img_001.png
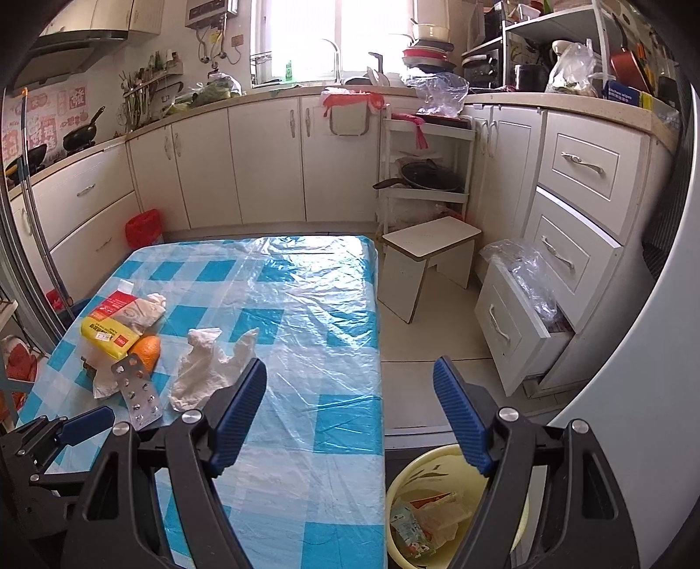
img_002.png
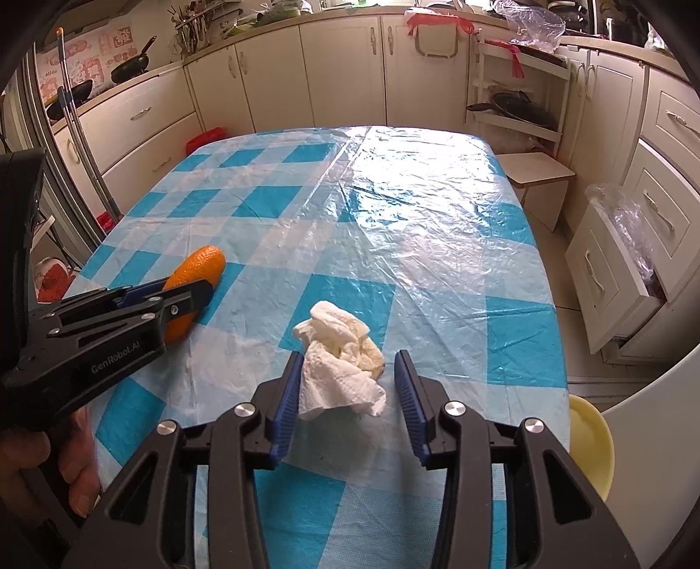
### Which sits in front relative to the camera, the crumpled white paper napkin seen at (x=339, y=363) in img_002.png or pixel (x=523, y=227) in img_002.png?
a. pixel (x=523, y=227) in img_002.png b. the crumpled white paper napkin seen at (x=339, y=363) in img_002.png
b

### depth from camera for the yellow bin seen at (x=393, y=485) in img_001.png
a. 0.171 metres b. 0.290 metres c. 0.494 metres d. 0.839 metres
b

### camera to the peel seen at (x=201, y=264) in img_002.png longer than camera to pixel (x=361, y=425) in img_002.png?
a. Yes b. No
a

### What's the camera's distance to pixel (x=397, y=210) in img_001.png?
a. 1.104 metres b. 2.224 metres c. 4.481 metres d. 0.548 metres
a

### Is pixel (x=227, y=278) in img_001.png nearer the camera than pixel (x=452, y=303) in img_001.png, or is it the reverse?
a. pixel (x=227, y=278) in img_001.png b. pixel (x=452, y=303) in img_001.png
a

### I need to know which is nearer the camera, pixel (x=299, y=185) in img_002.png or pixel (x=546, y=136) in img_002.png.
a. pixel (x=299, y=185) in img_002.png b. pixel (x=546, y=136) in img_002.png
a

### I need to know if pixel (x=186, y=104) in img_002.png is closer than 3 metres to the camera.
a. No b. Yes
b

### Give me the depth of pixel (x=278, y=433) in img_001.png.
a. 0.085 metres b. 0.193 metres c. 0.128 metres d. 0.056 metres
b

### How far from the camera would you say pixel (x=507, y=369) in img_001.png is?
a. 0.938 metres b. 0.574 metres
b

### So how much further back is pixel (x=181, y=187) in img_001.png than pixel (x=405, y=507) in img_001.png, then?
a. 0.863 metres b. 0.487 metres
a

